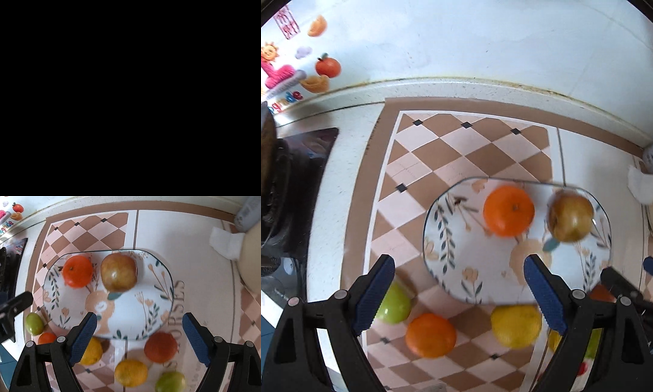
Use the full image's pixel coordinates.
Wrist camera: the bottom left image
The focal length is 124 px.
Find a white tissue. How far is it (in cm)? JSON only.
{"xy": [226, 242], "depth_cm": 22.5}
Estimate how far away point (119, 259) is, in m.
0.177
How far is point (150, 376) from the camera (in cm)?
19.4
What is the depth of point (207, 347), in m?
0.063
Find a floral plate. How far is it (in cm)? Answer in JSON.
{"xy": [144, 316], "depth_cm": 21.2}
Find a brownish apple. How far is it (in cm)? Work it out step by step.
Location: (118, 272)
Endpoints: (117, 252), (119, 292)
Size in pixels = sqrt((119 - 117)^2 + (292 - 252)^2) = 40 px
Real size: about 6.0 cm
Depth = focal length * real size / size in pixels = 124 * 6.0 / 40 = 18.6 cm
